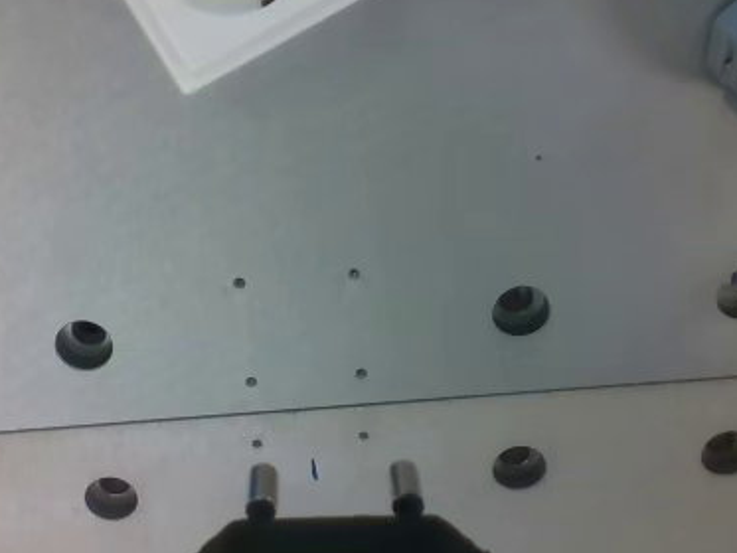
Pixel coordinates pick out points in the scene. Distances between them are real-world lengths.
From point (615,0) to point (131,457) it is 21.2 cm.
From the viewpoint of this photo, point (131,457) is 40.4 cm away.
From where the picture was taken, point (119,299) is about 37.7 cm away.
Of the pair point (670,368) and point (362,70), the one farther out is point (670,368).
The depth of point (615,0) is 34.9 cm.
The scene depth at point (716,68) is 34.9 cm.
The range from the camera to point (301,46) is 34.7 cm.
